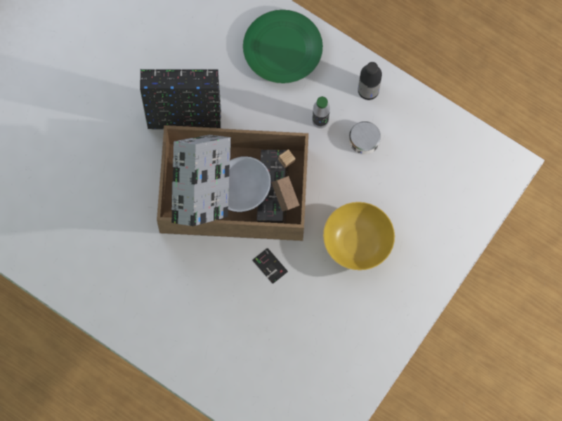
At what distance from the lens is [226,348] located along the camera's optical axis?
413.2cm

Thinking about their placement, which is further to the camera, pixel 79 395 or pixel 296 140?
pixel 79 395

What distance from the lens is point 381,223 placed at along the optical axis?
4208 mm

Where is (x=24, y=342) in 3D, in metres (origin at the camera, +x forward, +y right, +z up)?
(5.080, -0.816, -0.421)

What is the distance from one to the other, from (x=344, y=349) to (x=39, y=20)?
4.073 feet

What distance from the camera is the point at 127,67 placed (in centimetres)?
436.5

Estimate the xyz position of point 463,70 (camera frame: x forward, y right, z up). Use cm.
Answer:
(537.7, 61.4, 47.2)

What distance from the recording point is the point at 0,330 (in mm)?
5091

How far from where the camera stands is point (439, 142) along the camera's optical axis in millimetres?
4308

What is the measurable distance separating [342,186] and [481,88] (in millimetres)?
1253

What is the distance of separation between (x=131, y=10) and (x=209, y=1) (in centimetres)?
21.7

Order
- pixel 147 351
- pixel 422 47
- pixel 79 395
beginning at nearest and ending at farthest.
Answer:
pixel 147 351 < pixel 79 395 < pixel 422 47

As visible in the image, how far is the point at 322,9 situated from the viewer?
5.439 meters

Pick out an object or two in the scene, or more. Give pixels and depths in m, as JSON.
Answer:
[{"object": "block", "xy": [286, 158], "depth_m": 4.169}, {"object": "box", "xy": [200, 179], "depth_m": 3.990}]

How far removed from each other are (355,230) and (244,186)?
0.317 m

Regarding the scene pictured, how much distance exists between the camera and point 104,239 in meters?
4.217

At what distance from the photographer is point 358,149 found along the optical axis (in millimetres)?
4266
